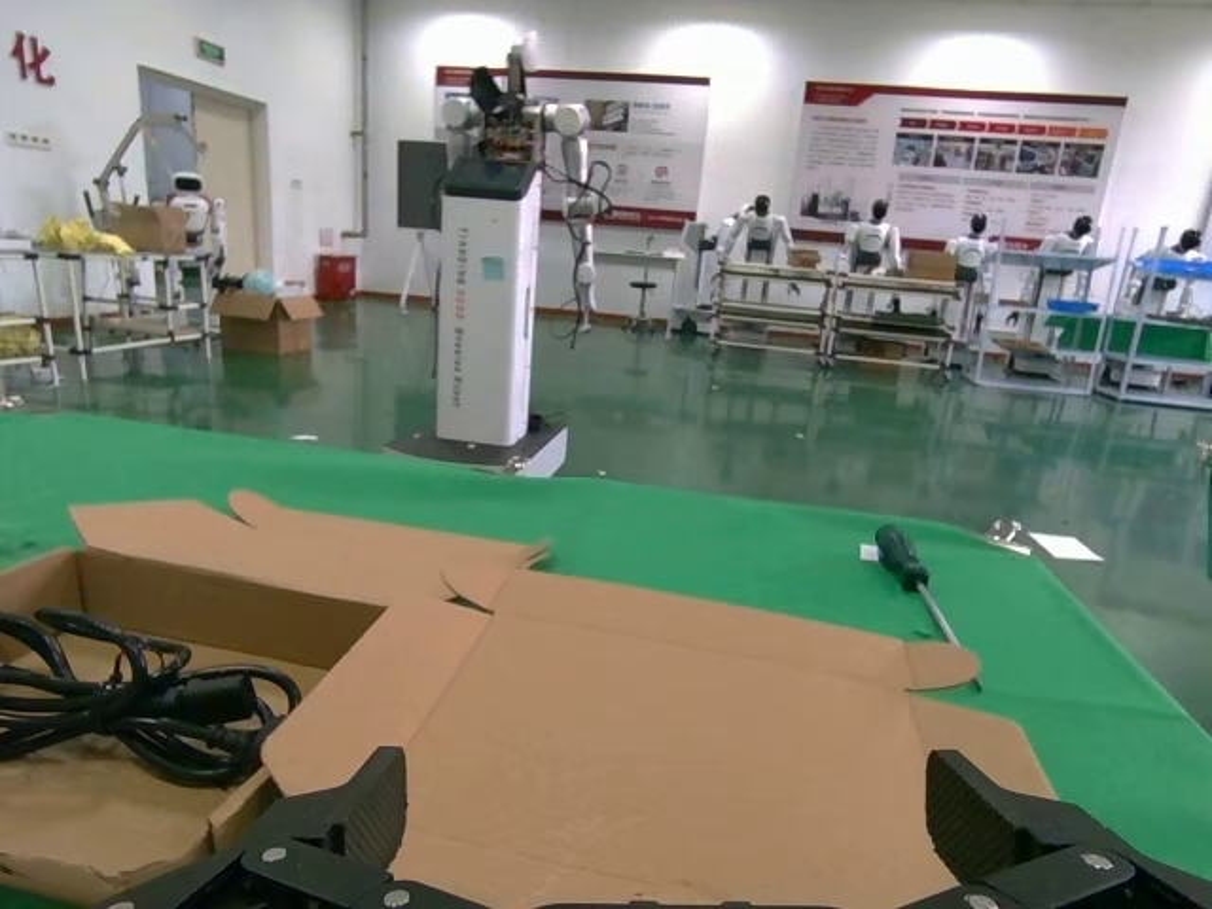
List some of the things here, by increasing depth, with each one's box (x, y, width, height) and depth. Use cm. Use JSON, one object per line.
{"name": "brown cardboard box", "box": [0, 502, 530, 401], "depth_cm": 32.9}
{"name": "open cardboard box", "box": [21, 492, 1030, 415], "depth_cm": 33.7}
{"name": "black coiled cable", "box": [0, 608, 301, 178], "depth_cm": 36.0}
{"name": "screwdriver", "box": [875, 525, 85, 121], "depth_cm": 66.1}
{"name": "white humanoid robot", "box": [388, 36, 222, 439], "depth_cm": 241.7}
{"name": "brown cardboard box", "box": [110, 205, 77, 49], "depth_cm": 447.8}
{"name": "white robot", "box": [169, 172, 58, 103], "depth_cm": 497.2}
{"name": "brown cardboard box", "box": [212, 290, 110, 64], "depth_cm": 513.0}
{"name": "white humanoid robot", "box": [1127, 229, 81, 87], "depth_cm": 531.7}
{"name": "metal shelf rack", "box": [1095, 254, 117, 157], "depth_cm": 545.3}
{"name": "green exit sign", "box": [195, 38, 30, 28], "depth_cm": 563.0}
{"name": "white humanoid robot", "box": [945, 214, 53, 125], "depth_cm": 588.6}
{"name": "metal shelf rack", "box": [968, 231, 157, 165], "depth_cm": 599.7}
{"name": "wall poster", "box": [788, 81, 339, 169], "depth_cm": 607.9}
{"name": "brown cardboard box", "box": [905, 250, 51, 32], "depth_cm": 610.7}
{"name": "white humanoid robot", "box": [841, 201, 62, 110], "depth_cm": 613.8}
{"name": "white humanoid robot", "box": [718, 195, 74, 106], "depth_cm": 628.2}
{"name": "wall poster", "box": [434, 66, 276, 165], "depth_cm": 656.1}
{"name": "red bin", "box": [316, 254, 40, 47], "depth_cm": 698.2}

